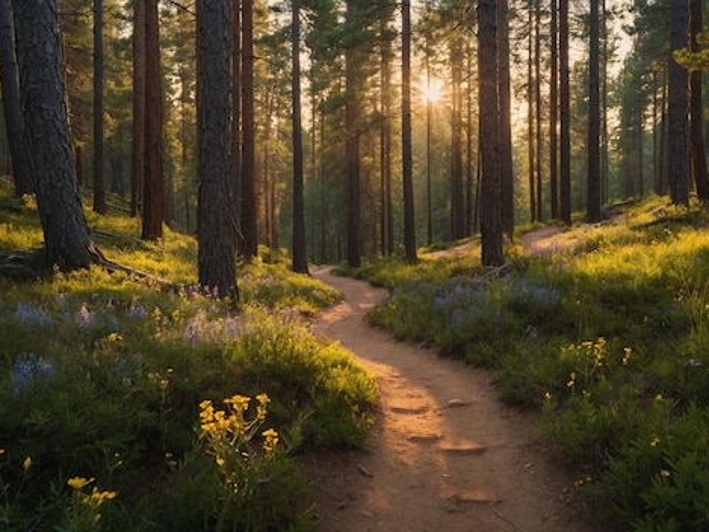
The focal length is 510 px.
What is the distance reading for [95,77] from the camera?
19.8m

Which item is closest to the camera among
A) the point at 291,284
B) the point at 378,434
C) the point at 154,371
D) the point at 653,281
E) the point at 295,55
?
the point at 154,371

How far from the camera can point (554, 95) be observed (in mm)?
27213

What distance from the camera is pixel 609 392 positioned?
4.93 meters

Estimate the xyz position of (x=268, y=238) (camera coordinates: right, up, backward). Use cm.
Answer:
(-817, 264, -4803)

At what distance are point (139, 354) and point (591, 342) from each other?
480 centimetres

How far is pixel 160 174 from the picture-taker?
657 inches

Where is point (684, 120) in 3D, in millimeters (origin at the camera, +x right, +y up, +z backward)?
(10380, 4597, -16224)

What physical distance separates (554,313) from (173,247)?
1357 centimetres

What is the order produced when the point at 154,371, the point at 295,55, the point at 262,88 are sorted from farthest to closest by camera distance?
the point at 262,88 → the point at 295,55 → the point at 154,371

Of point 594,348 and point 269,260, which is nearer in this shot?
point 594,348

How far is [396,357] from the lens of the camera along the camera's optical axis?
8622 mm

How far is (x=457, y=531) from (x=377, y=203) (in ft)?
166

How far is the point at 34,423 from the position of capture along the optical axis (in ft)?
11.6

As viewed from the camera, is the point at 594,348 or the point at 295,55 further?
the point at 295,55

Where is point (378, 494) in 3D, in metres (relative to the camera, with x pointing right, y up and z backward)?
(0.20, -1.95, -4.34)

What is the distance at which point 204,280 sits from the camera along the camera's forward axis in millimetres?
9416

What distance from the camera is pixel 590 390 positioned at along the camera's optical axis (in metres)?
5.07

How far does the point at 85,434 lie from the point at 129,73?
3560 centimetres

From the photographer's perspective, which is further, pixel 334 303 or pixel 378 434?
pixel 334 303

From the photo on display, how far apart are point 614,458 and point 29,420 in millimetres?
4321

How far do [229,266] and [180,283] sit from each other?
172 centimetres

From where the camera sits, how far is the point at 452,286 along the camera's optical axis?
11.4 metres
